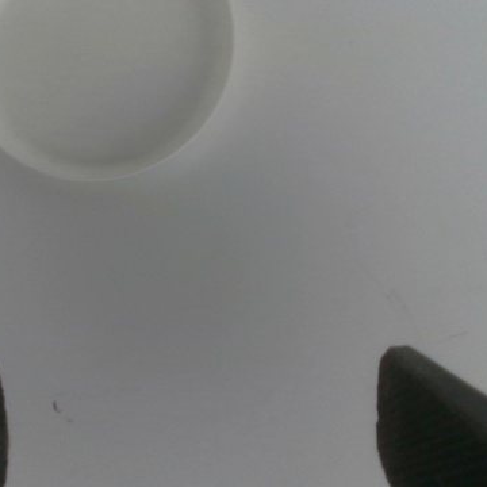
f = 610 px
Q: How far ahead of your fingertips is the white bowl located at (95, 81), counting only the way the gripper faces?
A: 327mm along the approach axis.
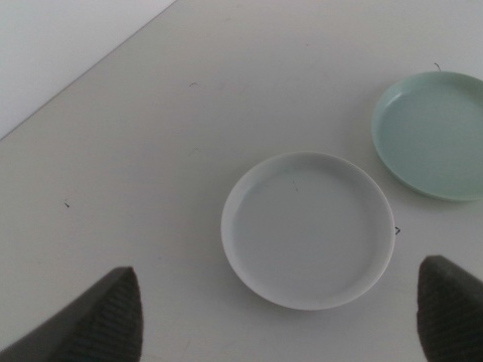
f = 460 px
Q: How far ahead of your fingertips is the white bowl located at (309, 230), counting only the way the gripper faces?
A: 361mm along the approach axis.
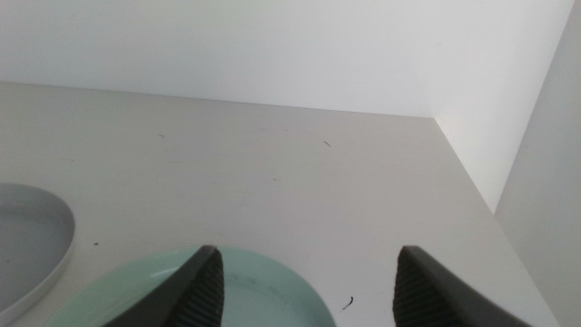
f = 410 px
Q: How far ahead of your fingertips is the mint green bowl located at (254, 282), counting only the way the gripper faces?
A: 168mm along the approach axis.
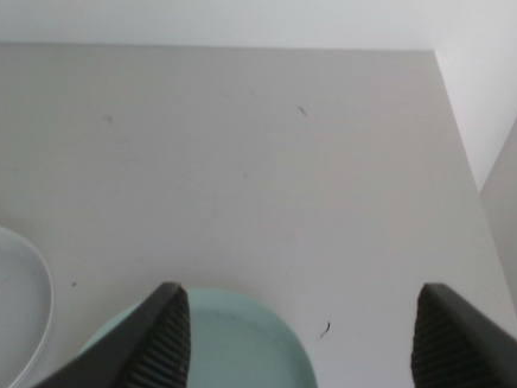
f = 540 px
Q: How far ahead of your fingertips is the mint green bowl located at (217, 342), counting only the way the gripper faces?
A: 257mm along the approach axis.
